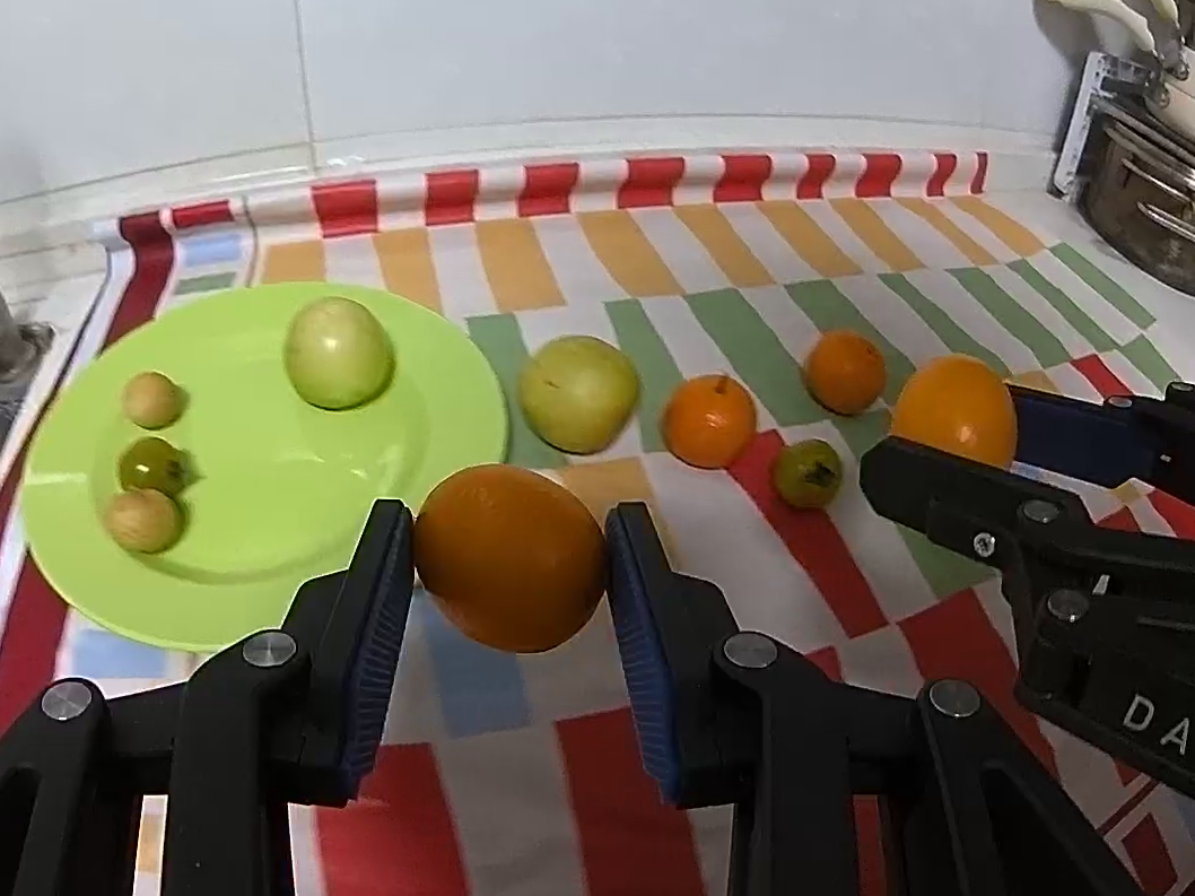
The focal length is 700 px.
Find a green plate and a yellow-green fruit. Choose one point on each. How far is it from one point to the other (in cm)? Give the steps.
Green plate: pixel (280, 496), depth ≈ 27.2 cm
Yellow-green fruit: pixel (575, 389), depth ≈ 27.4 cm
Gap across the image ≈ 12.9 cm
Depth gap = 27.4 - 27.2 = 0.2 cm
Straight-line distance = √(gap across the image² + depth gap²) = √(12.9² + 0.2²) = 12.9 cm
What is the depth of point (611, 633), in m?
0.228
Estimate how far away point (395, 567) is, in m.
0.104
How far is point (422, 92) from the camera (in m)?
0.429
